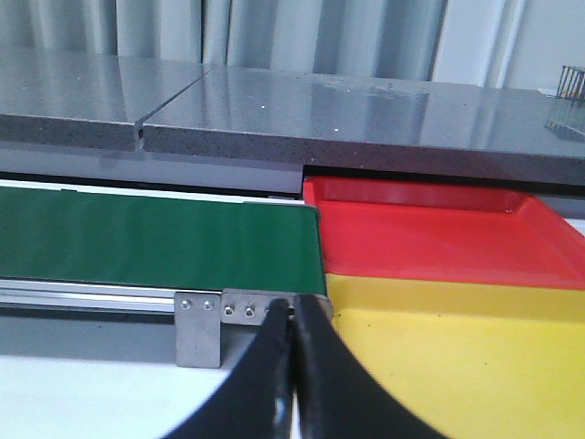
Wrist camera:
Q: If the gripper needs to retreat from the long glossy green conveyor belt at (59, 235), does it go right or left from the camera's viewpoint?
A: Right.
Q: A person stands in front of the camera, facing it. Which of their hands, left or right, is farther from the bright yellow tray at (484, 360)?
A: Right.
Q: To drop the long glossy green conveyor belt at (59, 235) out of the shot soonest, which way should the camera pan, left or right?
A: Right.
